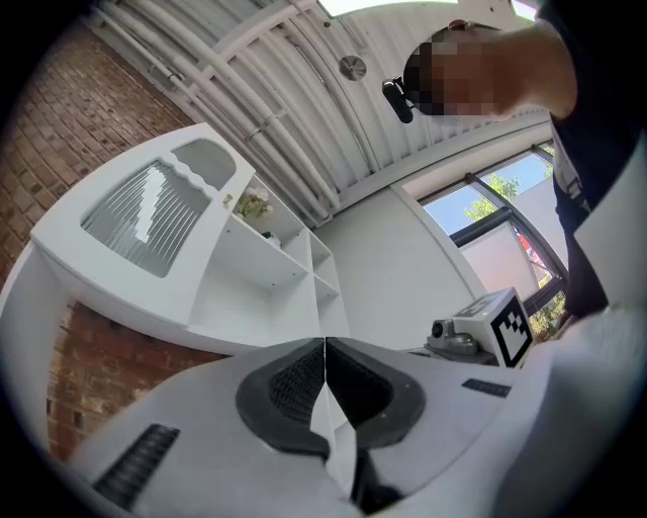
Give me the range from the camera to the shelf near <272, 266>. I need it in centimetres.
Looks like 59.5 centimetres.
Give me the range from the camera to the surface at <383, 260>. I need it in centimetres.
Looks like 118.7 centimetres.
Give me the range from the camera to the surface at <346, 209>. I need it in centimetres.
Looks like 175.6 centimetres.
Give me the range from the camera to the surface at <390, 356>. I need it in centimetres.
Looks like 7.1 centimetres.
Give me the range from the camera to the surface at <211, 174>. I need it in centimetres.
Looks like 36.2 centimetres.
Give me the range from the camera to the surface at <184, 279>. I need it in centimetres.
Looks like 21.0 centimetres.
